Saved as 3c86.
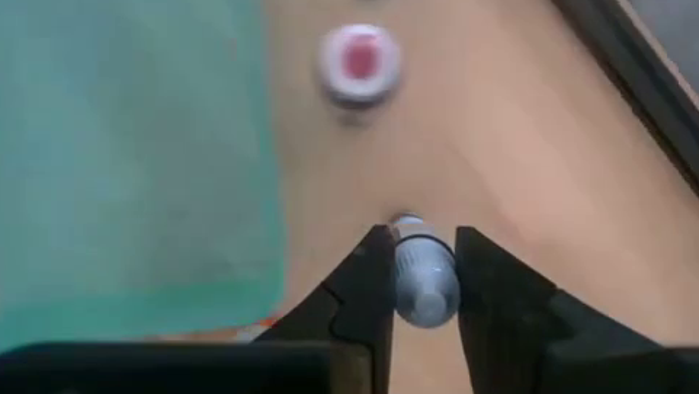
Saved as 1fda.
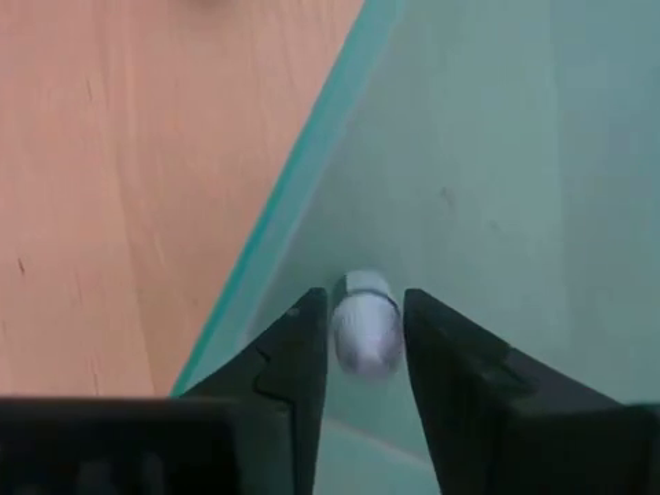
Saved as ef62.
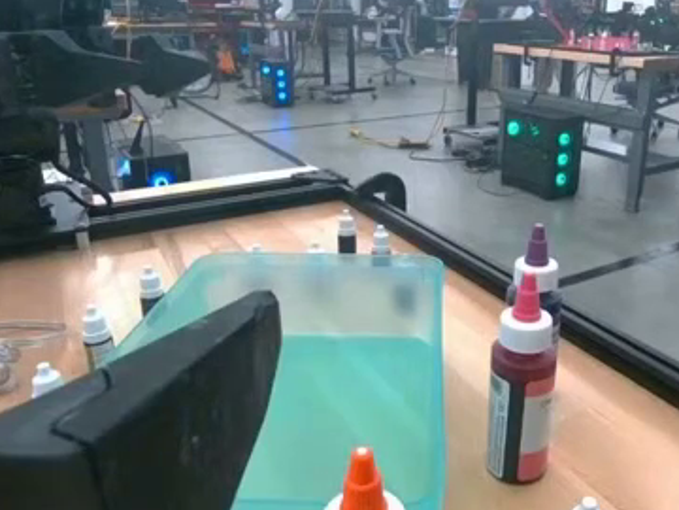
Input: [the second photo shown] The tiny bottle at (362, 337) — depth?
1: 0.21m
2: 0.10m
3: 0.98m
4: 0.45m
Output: 2: 0.10m
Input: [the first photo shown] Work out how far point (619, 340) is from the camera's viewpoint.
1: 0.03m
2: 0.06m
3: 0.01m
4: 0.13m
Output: 2: 0.06m
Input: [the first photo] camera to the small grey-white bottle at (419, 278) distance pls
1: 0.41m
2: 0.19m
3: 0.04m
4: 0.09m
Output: 4: 0.09m
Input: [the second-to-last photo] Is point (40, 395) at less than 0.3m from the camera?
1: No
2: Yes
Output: 2: Yes
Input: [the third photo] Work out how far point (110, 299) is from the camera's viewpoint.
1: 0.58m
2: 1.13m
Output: 1: 0.58m
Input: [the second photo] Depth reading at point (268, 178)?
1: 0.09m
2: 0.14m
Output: 2: 0.14m
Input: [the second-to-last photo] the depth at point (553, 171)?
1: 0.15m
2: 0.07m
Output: 1: 0.15m
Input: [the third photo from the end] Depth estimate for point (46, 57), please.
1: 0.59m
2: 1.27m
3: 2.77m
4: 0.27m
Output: 4: 0.27m
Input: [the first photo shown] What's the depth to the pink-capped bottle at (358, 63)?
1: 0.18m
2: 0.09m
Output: 1: 0.18m
